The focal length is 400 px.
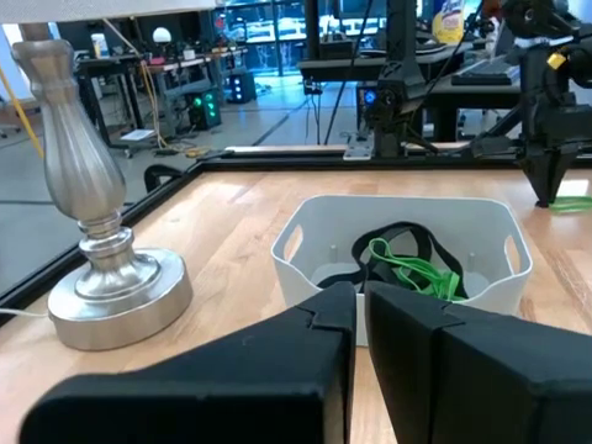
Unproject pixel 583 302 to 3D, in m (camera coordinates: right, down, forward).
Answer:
(0.264, 0.074, 0.348)

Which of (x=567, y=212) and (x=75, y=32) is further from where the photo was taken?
(x=75, y=32)

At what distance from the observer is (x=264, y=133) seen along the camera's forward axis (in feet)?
12.161

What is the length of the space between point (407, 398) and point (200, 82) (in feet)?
14.439

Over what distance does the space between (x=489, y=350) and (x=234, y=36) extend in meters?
4.773

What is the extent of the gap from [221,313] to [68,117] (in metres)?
0.214

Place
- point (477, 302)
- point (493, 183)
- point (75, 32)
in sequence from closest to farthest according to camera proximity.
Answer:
1. point (477, 302)
2. point (493, 183)
3. point (75, 32)

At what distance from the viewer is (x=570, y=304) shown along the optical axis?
34.8 cm

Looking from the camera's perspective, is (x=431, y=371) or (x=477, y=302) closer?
(x=431, y=371)

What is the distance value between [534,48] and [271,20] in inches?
163.34

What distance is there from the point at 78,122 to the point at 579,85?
56.4cm

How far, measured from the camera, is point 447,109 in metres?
1.149

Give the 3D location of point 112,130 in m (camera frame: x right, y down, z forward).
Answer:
(-1.889, -0.949, 4.225)

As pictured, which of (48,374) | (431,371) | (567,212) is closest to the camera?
(431,371)

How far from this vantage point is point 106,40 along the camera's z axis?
381.5cm

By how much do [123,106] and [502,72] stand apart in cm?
390.8

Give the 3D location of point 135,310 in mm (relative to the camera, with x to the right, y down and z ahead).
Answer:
(-143, 79, 361)

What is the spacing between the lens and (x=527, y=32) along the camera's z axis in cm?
48.2

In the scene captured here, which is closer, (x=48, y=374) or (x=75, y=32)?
(x=48, y=374)

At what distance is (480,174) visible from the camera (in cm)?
65.8

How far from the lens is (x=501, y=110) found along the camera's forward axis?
1068 mm

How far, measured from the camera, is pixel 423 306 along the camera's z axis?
0.078 meters

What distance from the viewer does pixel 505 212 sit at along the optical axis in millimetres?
348
